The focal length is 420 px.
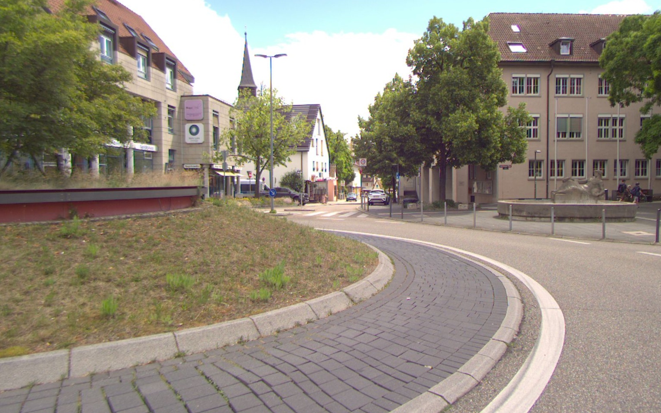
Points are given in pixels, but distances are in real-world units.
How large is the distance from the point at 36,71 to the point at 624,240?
49.8 ft

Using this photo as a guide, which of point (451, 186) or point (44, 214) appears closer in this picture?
point (44, 214)

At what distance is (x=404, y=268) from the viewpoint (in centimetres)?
761

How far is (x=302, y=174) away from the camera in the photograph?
169ft

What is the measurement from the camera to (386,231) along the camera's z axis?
46.7ft

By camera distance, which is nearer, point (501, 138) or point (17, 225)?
point (17, 225)

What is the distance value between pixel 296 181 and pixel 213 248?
44379 mm

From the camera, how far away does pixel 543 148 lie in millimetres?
35359

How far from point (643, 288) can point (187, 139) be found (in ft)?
113

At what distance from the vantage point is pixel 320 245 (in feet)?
25.2

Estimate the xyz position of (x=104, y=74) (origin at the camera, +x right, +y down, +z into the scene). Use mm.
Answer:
(-4430, -2505, 8561)

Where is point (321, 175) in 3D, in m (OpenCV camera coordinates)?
(-1.16, -3.75, 53.76)

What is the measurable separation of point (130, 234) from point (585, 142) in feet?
128

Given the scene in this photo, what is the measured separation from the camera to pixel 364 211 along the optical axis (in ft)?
79.8

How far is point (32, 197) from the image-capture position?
5852 millimetres

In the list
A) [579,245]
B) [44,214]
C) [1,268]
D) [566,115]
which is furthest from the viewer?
[566,115]

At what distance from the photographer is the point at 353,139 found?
1996 inches

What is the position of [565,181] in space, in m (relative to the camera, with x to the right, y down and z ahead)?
(12.27, -1.24, 21.44)

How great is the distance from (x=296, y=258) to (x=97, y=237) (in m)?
2.60

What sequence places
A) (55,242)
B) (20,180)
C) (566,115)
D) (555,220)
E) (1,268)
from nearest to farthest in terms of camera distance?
1. (1,268)
2. (55,242)
3. (20,180)
4. (555,220)
5. (566,115)

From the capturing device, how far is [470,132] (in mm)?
24589

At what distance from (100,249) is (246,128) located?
29.0 meters
